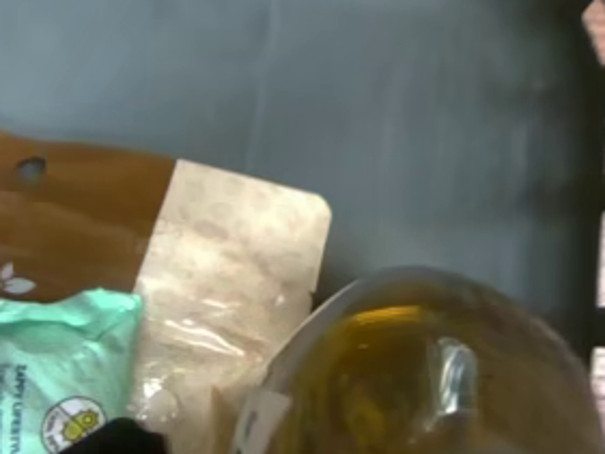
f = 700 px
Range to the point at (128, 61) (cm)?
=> about 21.0 centimetres
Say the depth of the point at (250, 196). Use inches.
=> about 7.8 inches
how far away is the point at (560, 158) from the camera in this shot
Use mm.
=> about 195 millimetres
